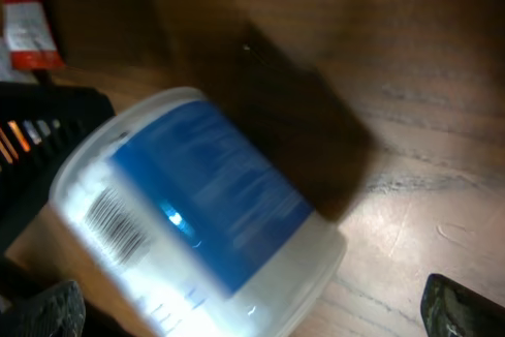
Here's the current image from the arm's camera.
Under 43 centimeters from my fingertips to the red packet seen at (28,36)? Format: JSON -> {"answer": true}
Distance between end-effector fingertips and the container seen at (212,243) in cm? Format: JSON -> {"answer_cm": 2.2}
